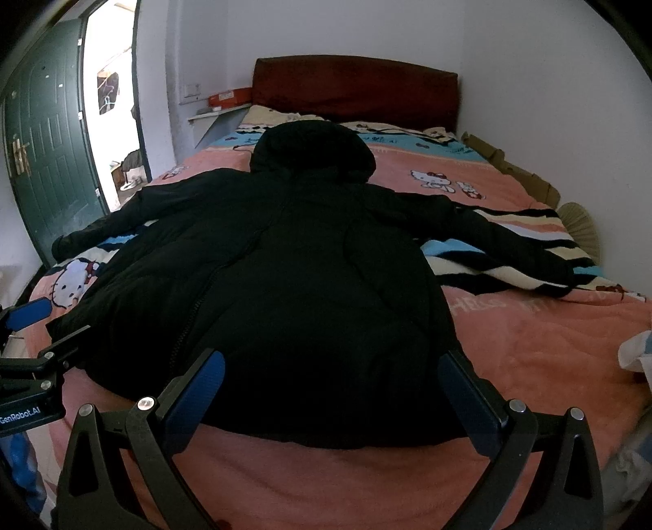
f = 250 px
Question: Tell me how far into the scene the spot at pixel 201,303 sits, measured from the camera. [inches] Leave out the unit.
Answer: 8.1

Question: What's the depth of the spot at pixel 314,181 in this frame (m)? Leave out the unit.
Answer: 0.554

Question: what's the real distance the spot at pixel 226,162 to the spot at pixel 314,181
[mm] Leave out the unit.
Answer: 465

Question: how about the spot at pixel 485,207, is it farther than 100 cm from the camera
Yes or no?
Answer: no

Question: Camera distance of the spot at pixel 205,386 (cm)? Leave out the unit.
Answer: 8.6

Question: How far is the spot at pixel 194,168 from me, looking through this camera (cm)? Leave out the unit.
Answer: 75.4

